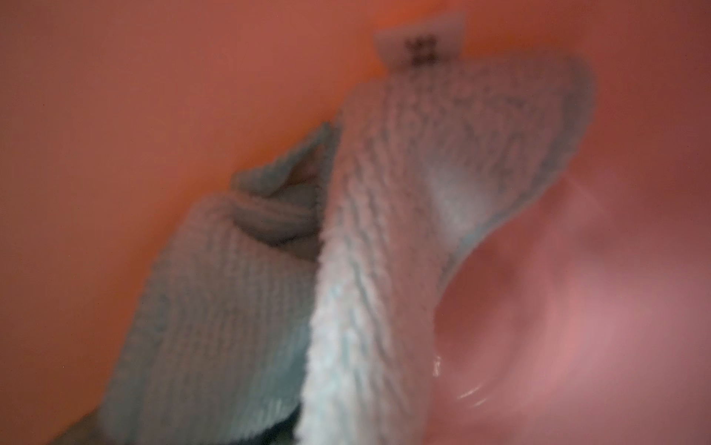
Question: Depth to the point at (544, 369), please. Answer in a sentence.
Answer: The point at (544, 369) is at a depth of 8.8 cm.

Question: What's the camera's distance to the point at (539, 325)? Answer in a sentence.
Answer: The range from the camera to the point at (539, 325) is 8.8 cm.

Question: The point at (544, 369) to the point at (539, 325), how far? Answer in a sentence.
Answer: Measured point to point, the point at (544, 369) and the point at (539, 325) are 1.5 cm apart.

